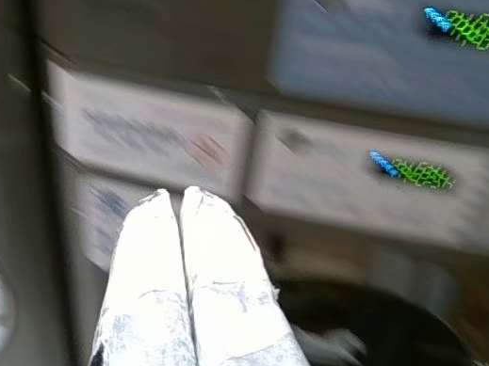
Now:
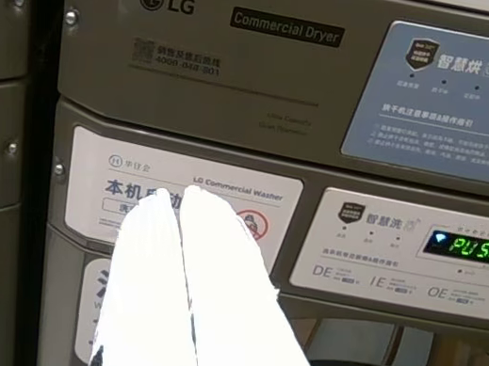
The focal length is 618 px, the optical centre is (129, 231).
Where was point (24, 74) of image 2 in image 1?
[16, 21]
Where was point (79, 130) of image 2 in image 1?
[55, 67]
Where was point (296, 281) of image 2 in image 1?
[256, 200]
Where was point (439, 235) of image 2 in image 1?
[377, 158]
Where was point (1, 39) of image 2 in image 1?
out of view
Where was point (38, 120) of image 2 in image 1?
[37, 58]
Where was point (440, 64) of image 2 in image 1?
out of view
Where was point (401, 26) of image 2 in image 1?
out of view
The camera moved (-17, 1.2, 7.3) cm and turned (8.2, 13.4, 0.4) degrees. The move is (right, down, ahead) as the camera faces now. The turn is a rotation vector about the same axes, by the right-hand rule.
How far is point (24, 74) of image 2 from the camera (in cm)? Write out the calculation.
In image 1: (16, 21)
Lens distortion: small
With the camera's turn undone = (16, 21) rotated by (-8.2, -13.4, -0.4) degrees = (-137, 106)
Parallax in x = -137 − 24 = -161 px
Pixels from centre = -137 − 129 = -266 px
Depth = (focal length × move right − pixels from centre × move ahead) ÷ parallax = (618 × (-17) − (-266) × 7.3) ÷ (-161) = (-10506 − (-1941.8)) ÷ (-161) = -8564.2 ÷ (-161) = 53.2 cm
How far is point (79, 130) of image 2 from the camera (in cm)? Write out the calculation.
In image 1: (55, 67)
Lens distortion: small
With the camera's turn undone = (55, 67) rotated by (-8.2, -13.4, -0.4) degrees = (-96, 154)
Parallax in x = -96 − 79 = -175 px
Pixels from centre = -96 − 129 = -225 px
Depth = (focal length × move right − pixels from centre × move ahead) ÷ parallax = (618 × (-17) − (-225) × 7.3) ÷ (-175) = (-10506 − (-1642.5)) ÷ (-175) = -8863.5 ÷ (-175) = 50.6 cm
